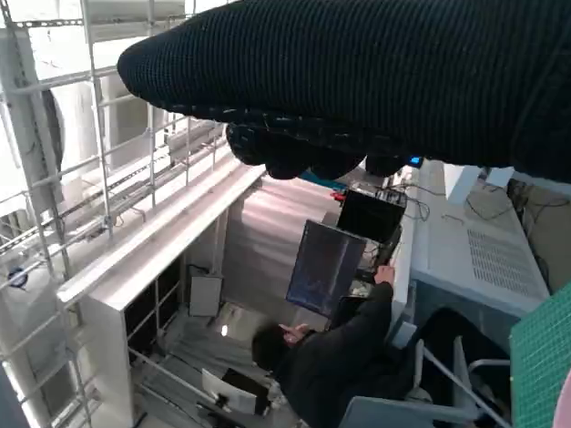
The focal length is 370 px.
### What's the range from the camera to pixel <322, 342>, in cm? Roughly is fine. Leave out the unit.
128

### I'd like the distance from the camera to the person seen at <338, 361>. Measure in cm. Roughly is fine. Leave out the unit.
122

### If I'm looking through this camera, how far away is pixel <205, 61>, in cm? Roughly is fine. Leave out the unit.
7

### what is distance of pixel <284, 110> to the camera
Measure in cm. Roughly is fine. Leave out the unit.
7

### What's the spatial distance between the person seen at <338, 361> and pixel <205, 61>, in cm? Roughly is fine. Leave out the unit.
128

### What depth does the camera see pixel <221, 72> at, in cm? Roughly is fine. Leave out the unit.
7

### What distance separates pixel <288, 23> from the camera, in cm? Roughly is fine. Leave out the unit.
6

